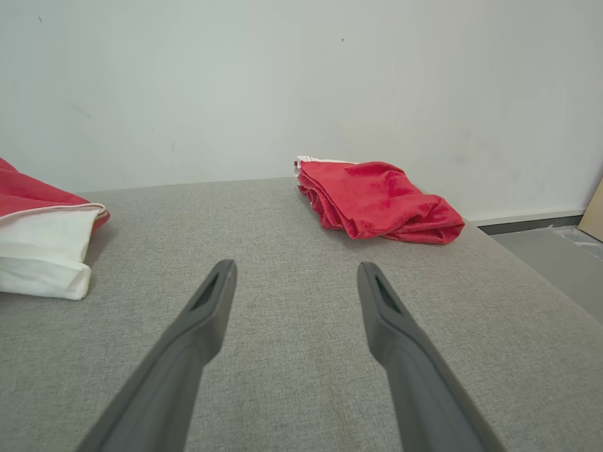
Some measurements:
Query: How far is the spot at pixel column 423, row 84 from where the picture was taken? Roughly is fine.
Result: Roughly 722 mm.
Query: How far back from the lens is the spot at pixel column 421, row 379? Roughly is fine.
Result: About 67 mm.
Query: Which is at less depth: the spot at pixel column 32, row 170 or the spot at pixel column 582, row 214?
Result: The spot at pixel column 32, row 170 is closer.
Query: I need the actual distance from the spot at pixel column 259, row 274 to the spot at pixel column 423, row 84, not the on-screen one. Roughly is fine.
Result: Just about 674 mm.
